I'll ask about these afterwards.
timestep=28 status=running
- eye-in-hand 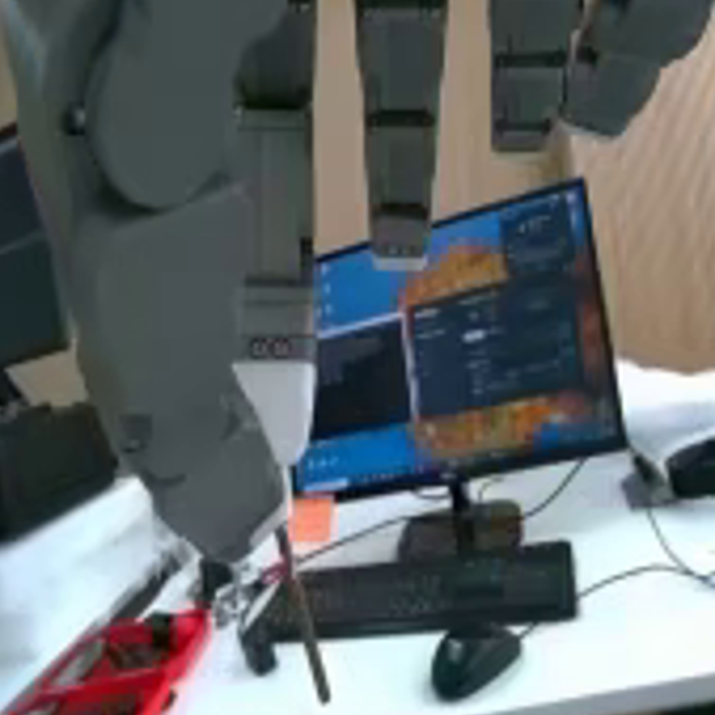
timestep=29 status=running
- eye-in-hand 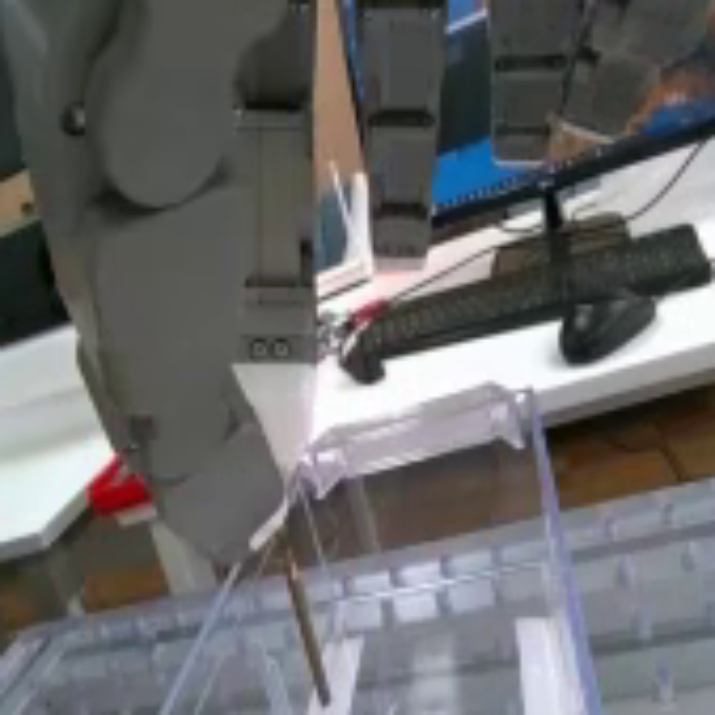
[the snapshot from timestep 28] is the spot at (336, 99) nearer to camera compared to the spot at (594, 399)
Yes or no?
No.

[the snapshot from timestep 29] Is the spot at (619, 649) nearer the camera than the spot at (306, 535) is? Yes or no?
Yes.

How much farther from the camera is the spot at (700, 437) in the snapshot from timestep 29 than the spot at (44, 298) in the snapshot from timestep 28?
50.4 cm.

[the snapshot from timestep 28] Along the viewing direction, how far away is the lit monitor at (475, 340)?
94.2 cm.

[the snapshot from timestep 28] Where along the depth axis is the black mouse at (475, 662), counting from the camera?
60.4 cm.

